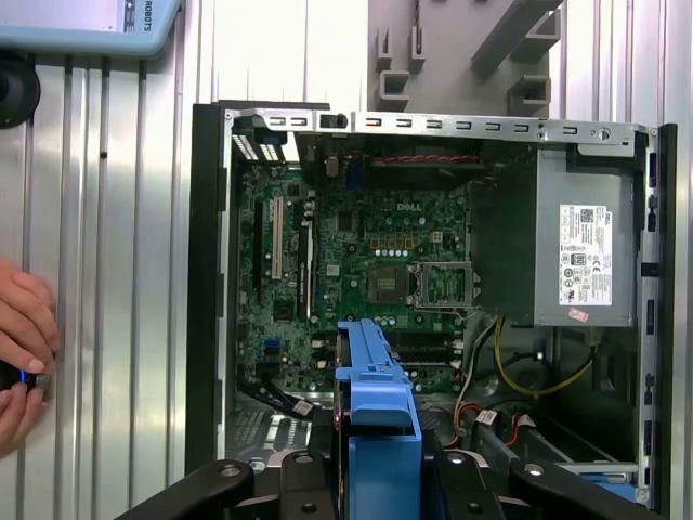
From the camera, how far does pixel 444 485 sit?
10.6cm

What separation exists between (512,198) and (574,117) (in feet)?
0.67

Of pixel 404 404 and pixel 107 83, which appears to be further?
pixel 107 83

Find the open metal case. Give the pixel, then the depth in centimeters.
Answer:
(207, 272), 30.2 centimeters

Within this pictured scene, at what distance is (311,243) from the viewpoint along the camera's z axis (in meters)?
0.39

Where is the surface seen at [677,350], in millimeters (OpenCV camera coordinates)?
(252, 64, 321)

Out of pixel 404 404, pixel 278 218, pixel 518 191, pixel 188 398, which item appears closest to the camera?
pixel 404 404

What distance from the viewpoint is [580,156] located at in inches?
12.71

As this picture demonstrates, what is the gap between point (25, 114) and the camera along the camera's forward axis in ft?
1.52

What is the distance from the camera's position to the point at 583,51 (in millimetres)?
496

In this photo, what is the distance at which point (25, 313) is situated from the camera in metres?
0.44

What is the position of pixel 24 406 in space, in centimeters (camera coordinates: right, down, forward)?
(-32.3, 14.2, 42.8)

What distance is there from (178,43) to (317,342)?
0.37 meters

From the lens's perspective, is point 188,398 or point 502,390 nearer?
point 188,398

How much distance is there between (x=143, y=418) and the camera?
1.540 feet

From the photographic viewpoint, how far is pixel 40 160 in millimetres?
467

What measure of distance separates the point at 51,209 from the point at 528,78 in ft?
1.75

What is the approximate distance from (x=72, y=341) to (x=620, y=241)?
1.783 feet
